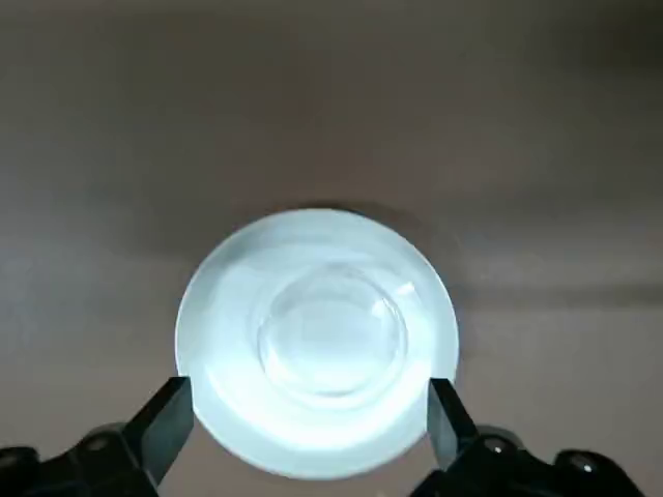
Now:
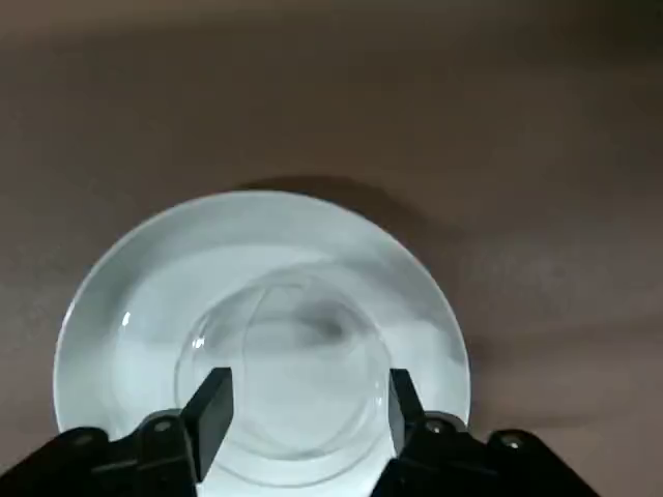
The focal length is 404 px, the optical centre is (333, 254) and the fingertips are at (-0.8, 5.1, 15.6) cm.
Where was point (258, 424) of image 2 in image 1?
[306, 370]
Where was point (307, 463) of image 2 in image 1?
[339, 399]
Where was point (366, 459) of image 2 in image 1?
[383, 395]
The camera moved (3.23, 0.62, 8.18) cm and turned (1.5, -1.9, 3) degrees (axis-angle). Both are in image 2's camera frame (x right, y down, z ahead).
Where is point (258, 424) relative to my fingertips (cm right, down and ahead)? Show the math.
Same point in image 1: (306, 370)
Lens distortion: small
Corrected for the turn = (306, 370) rotated by (-1.5, 1.9, -3) degrees = (326, 382)
Disparity in x = 326 - 258 = 68 px
Pixels from centre = 326 - 333 = -7 px
Depth = (focal length * move right - pixels from centre * move ahead) / disparity = (404 * 3.23 - (-7) * 8.18) / 68 = (1304.92 - (-57.26)) / 68 = 1362.18 / 68 = 20.0 cm
Right of the camera = (x - centre x) * depth / focal length = (258 - 333) * 20.0 / 404 = -3.7 cm
Down from the camera = (y - centre y) * depth / focal length = (424 - 254) * 20.0 / 404 = 8.4 cm
Offset = (right, down, depth) - fingertips = (-3.7, 8.4, 20.0) - (-0.8, 5.1, 15.6) = (-2.9, 3.3, 4.4) cm
Between the fingers? no
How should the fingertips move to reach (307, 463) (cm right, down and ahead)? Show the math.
Same point in image 1: (339, 399)
Lens distortion: small
Corrected for the turn = (339, 399) rotated by (-1.5, 1.9, -3) degrees = (360, 410)
Disparity in x = 360 - 307 = 53 px
Pixels from centre = 360 - 333 = 27 px
Depth = (focal length * move right - pixels from centre * move ahead) / disparity = (404 * 3.23 - 27 * 8.18) / 53 = (1304.92 - 220.86) / 53 = 1084.06 / 53 = 20.5 cm
Right of the camera = (x - centre x) * depth / focal length = (307 - 333) * 20.5 / 404 = -1.3 cm
Down from the camera = (y - centre y) * depth / focal length = (463 - 254) * 20.5 / 404 = 10.6 cm
Offset = (right, down, depth) - fingertips = (-1.3, 10.6, 20.5) - (-0.8, 5.1, 15.6) = (-0.5, 5.5, 4.9) cm
Between the fingers? no
